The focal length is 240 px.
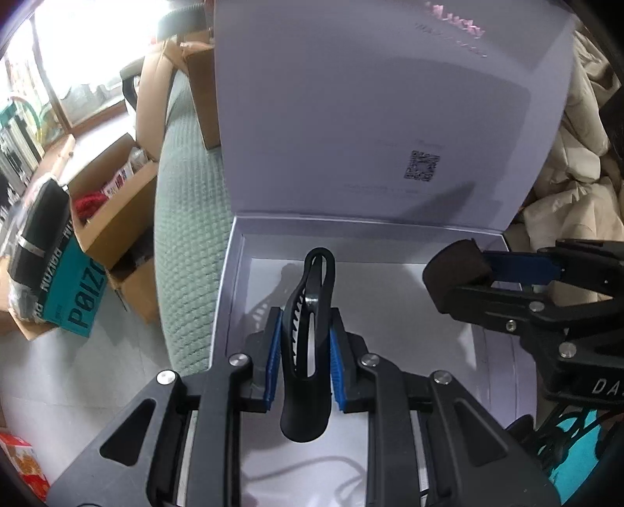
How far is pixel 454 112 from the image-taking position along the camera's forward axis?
0.290ft

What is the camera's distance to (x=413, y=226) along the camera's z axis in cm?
15.0

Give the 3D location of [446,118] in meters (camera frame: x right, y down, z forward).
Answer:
(0.070, -0.068, 0.092)

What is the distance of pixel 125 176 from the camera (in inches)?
18.30

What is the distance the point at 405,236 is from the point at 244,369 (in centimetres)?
13.4

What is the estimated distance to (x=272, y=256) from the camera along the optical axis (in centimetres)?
18.7

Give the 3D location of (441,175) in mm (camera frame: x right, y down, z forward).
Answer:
(77, -45, 118)

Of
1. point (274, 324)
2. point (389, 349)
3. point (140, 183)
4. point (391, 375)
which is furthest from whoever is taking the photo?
point (140, 183)

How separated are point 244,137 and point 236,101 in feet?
0.067

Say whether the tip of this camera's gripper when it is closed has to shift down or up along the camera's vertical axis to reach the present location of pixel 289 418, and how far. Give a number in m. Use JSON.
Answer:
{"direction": "down", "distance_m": 0.040}

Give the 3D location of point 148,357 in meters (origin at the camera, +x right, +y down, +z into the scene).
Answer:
(-0.455, 0.296, 0.530)

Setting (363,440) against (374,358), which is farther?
(363,440)

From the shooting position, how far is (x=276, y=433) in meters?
0.126

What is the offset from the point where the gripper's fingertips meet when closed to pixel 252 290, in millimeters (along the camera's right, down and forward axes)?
(-41, -7, 47)

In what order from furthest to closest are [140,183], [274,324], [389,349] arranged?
1. [140,183]
2. [389,349]
3. [274,324]

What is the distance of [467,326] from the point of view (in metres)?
0.166

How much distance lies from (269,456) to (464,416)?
132 mm

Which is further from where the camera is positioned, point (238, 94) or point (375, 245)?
point (375, 245)

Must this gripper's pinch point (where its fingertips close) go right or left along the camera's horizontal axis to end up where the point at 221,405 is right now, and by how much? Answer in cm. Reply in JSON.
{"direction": "left", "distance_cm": 2.4}

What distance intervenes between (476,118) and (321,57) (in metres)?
0.083

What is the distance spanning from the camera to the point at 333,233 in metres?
0.163

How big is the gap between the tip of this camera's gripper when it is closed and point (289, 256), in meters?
0.067

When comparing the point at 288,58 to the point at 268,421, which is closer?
the point at 288,58

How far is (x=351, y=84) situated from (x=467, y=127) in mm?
64

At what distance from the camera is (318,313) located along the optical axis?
11.4cm

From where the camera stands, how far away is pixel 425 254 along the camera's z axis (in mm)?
174

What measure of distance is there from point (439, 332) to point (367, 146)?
0.148 metres
